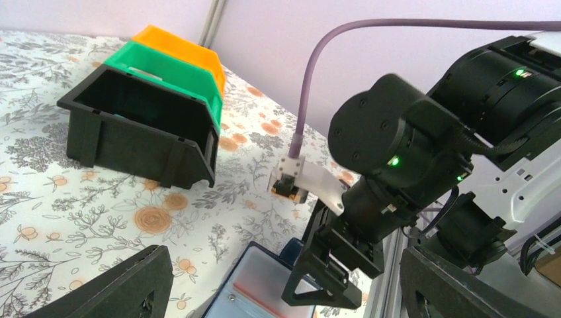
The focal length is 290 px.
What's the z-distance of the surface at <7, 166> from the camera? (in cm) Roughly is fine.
29 centimetres.

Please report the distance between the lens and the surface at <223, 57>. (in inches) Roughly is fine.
35 inches.

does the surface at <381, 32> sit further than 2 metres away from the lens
No.

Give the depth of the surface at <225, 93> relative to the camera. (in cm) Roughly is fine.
67 centimetres.

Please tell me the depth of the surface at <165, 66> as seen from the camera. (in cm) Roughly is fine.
50 centimetres.

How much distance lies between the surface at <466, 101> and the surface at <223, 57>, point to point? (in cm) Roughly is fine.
79 centimetres.

